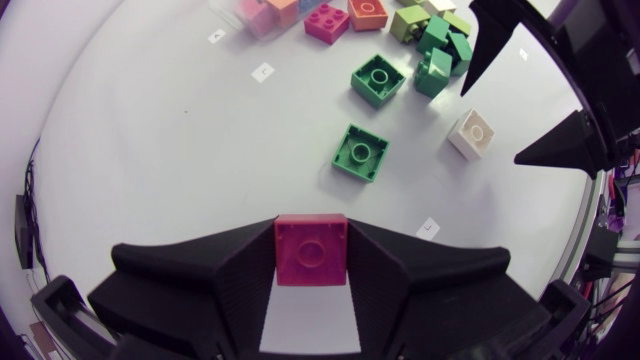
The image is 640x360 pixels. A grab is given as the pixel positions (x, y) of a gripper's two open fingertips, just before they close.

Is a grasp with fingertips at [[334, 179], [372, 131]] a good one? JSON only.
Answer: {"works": true}

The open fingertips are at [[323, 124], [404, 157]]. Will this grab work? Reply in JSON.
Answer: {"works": true}

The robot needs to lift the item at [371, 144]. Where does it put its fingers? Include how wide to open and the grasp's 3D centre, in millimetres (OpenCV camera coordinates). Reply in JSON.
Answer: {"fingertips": [[325, 141], [389, 172]], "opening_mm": 54, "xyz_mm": [36, -5, 169]}

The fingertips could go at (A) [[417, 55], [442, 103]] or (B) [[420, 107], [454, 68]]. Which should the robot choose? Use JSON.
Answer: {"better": "A", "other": "blocked"}

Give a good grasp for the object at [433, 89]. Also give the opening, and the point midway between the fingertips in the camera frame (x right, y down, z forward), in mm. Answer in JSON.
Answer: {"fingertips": [[404, 66], [449, 87]], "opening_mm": 47, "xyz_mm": [105, -77, 173]}

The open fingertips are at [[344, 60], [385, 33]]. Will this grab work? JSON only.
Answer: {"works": false, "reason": "misses"}

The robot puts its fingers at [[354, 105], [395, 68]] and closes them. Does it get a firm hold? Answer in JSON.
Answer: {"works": true}

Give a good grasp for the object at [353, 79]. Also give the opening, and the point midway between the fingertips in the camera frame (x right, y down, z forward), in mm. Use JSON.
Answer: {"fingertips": [[368, 49], [382, 128]], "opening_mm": 77, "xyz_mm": [55, -65, 177]}

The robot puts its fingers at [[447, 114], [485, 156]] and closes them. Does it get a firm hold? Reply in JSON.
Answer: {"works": true}

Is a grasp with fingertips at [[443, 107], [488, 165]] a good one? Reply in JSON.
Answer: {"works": true}

